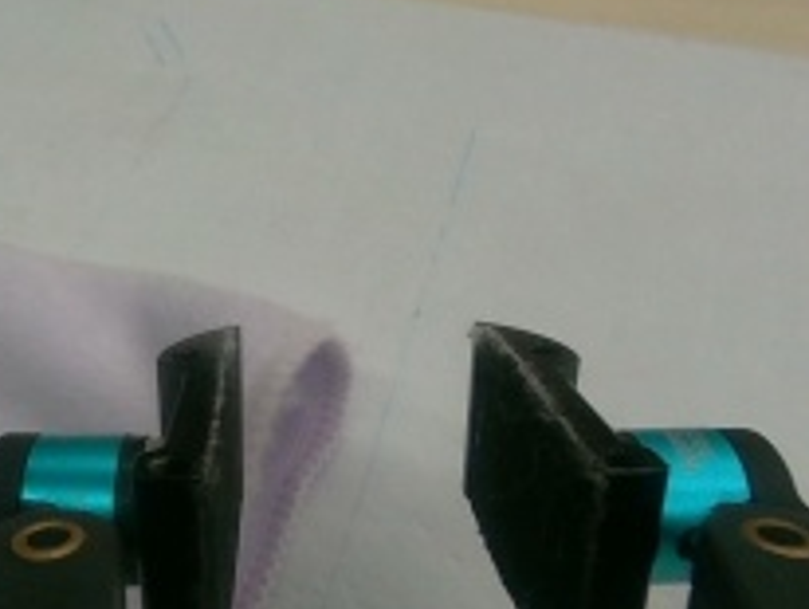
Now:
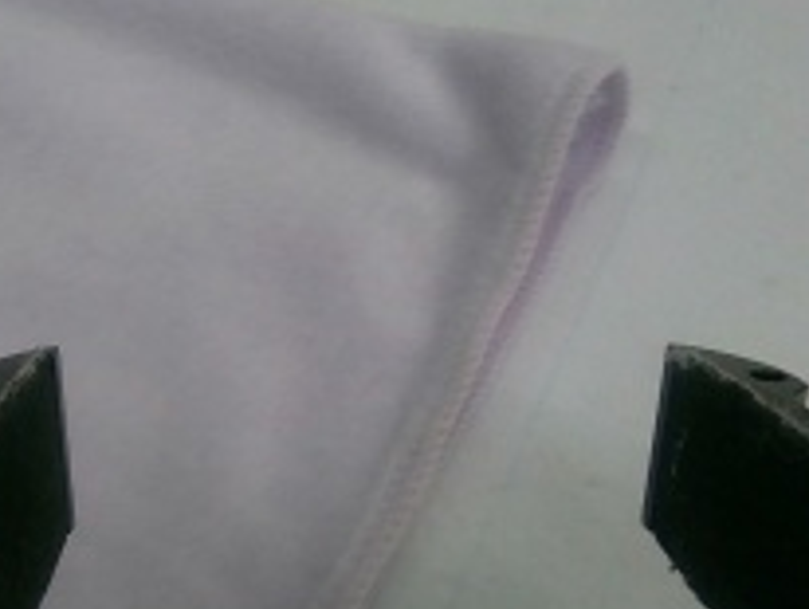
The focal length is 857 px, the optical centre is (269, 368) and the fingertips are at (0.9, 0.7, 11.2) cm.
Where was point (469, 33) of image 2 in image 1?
[163, 282]
